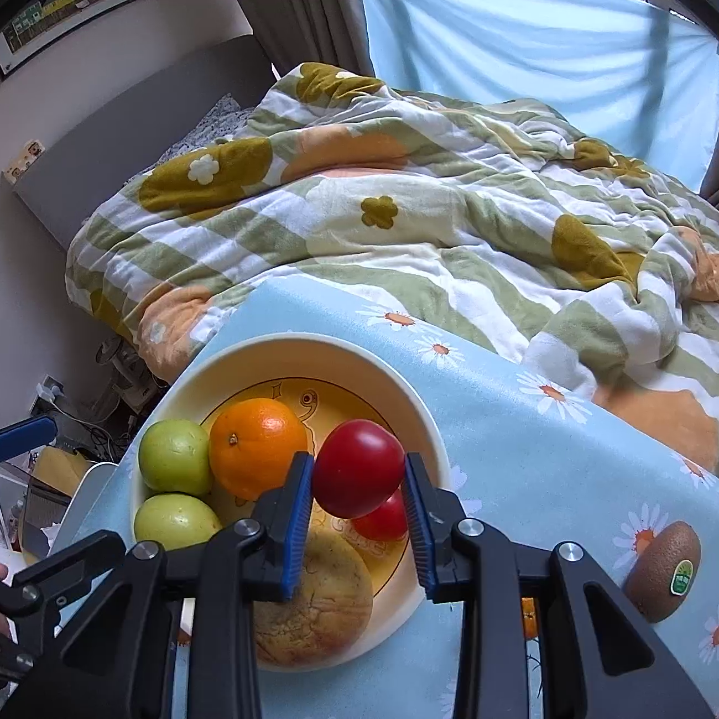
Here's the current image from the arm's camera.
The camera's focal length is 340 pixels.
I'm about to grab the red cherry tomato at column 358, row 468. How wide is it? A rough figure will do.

Best guess: 0.04 m.

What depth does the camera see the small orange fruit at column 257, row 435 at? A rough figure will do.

Depth: 0.17 m.

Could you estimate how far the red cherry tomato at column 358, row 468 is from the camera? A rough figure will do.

About 0.11 m from the camera.

